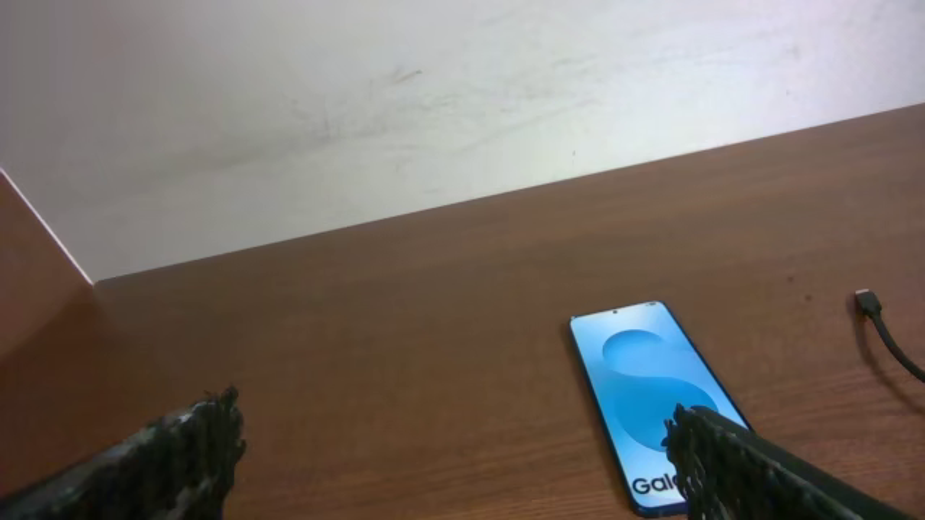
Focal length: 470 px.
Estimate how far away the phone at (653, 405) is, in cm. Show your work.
Actual span: about 7.4 cm
Opposite edges: (604, 423), (718, 383)
Apparent span = sqrt((718 - 604)^2 + (423 - 383)^2) = 121 px
Depth = focal length * actual span / apparent span = 470 * 7.4 / 121 = 28.7 cm
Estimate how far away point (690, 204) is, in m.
0.49
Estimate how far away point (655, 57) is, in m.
0.54
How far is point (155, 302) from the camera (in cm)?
57.2
